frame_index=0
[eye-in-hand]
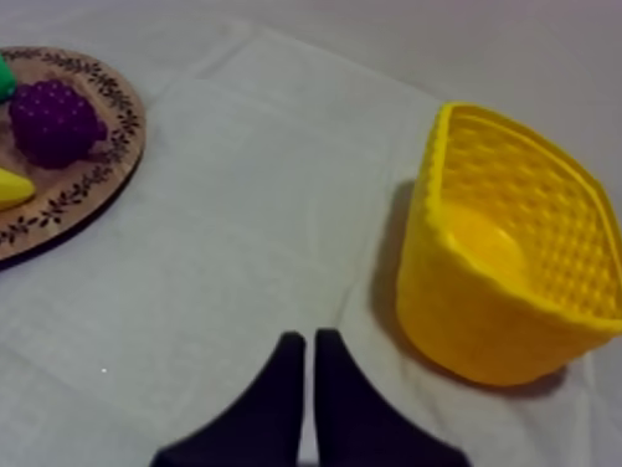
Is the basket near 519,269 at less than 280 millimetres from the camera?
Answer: no
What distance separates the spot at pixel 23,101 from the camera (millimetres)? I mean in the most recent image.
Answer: 319 millimetres
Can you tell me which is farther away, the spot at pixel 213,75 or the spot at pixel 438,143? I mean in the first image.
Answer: the spot at pixel 213,75
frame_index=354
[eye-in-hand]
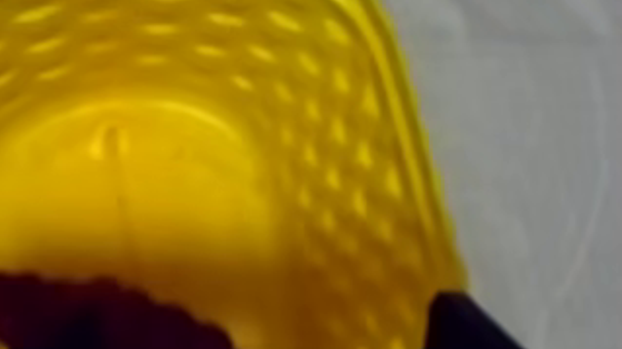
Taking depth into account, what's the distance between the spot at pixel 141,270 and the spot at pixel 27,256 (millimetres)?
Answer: 47 millimetres
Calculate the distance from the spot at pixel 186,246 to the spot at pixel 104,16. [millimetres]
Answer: 101 millimetres
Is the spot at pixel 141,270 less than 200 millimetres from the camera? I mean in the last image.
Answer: no
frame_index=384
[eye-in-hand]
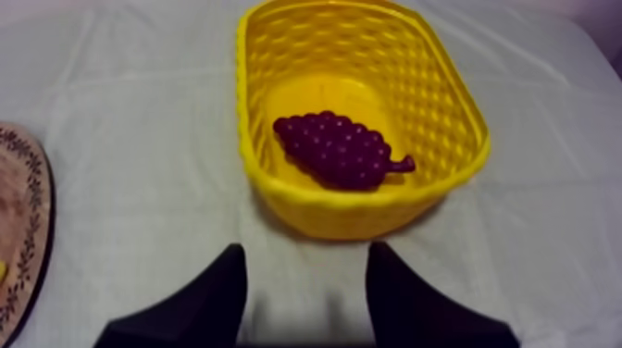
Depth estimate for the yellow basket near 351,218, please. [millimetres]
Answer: 226 millimetres
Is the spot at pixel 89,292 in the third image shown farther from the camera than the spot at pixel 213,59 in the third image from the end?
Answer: no
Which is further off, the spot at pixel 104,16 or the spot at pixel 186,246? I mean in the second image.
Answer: the spot at pixel 186,246
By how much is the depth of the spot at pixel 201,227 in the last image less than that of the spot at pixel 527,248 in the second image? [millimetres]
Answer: 55 millimetres
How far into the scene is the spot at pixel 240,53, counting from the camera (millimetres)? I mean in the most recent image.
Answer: 249 millimetres
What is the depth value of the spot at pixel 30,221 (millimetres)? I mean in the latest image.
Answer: 262 millimetres
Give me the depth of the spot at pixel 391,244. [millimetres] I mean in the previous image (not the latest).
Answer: 262 millimetres
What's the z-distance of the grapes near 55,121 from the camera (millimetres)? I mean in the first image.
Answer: 316 millimetres
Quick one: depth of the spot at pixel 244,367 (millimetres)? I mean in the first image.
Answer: 283 millimetres
